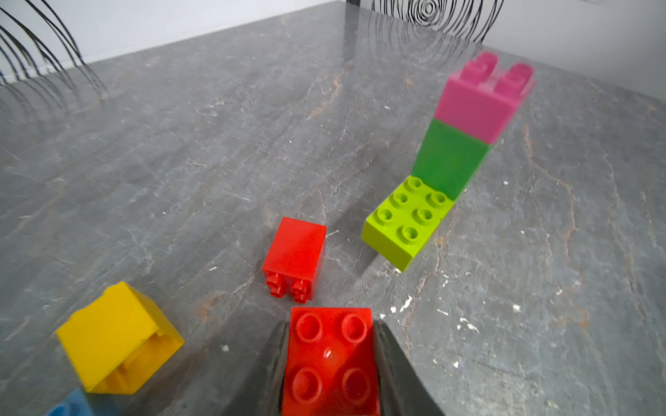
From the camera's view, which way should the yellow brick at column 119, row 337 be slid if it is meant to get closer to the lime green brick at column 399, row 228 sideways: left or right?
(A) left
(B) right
B
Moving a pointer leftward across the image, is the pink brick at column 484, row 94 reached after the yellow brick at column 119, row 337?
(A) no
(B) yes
A
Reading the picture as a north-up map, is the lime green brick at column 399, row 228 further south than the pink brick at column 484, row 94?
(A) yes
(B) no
A
